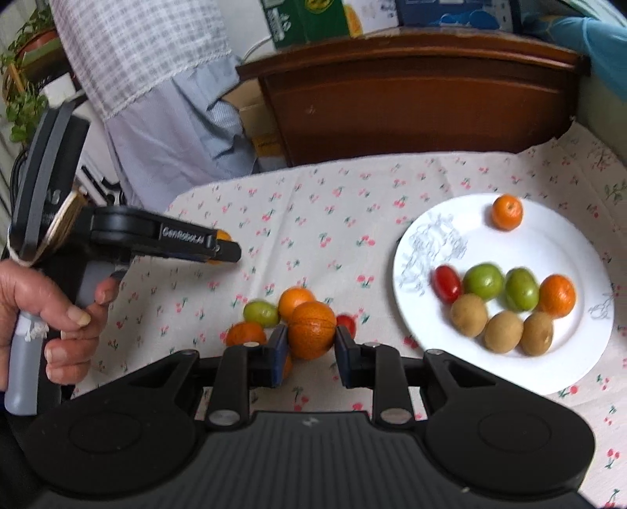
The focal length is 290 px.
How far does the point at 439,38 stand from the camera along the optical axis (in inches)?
9.35

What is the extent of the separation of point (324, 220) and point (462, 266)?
15.2 cm

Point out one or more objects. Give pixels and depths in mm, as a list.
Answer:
- white plate [549, 235]: 211 mm

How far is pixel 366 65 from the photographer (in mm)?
308

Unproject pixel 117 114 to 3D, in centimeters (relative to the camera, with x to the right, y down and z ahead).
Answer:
(-44.4, -34.1, 49.8)

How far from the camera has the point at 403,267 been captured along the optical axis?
22.8 centimetres

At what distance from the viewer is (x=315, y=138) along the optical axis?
1.396 feet

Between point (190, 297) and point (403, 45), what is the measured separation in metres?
0.377

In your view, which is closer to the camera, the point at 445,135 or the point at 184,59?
the point at 445,135

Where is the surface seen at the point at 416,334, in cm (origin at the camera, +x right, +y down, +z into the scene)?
(7.2, 4.9, 18.6)

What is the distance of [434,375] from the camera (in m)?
0.074

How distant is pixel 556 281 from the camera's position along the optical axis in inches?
6.21

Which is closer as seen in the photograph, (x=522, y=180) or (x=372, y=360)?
(x=372, y=360)

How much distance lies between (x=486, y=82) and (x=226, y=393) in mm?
406

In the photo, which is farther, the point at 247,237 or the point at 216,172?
the point at 216,172

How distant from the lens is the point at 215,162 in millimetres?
607

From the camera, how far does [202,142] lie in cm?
57.4

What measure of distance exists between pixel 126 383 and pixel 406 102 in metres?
0.406
